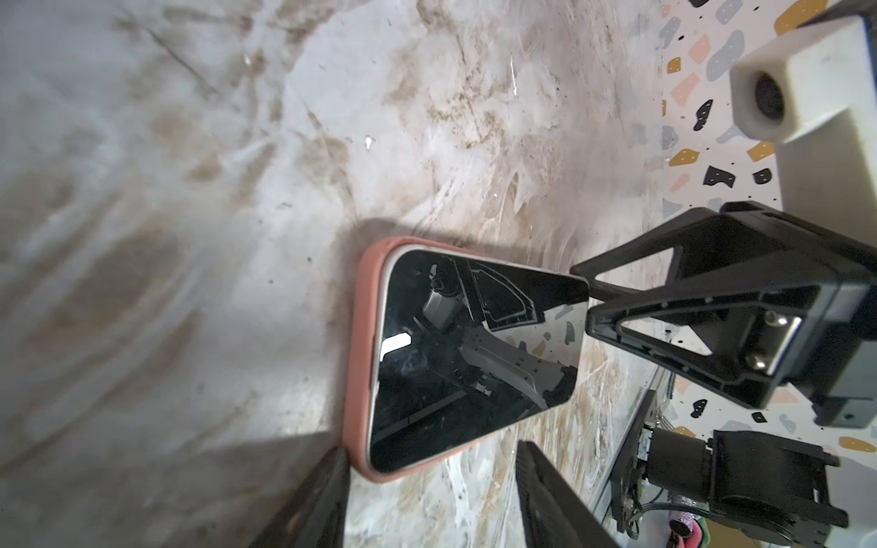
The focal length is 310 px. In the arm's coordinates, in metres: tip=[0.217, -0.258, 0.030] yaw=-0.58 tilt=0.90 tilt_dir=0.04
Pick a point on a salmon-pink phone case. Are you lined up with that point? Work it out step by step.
Salmon-pink phone case: pixel (367, 301)
Going straight down, the gripper lands at: (407, 454)
Gap right in the image ≈ -0.014 m
Gap up in the image ≈ 0.047 m
Image right, in the arm's axes = (cos(yaw), sin(yaw)) = (cos(-0.58), sin(-0.58)) = (0.836, -0.548)
Image up, in the arm's axes = (-sin(yaw), cos(yaw)) = (0.548, 0.836)
Move = gap right * image right + gap up * image up = -0.014 * (0.836, -0.548) + 0.047 * (0.548, 0.836) = (0.014, 0.047) m
Target = tip + move = (0.217, -0.258) + (0.014, 0.047) = (0.231, -0.211) m
Length of the move = sqrt(0.014^2 + 0.047^2) = 0.049 m
Lined up (within 0.02 m)? 0.049 >= 0.02, so no
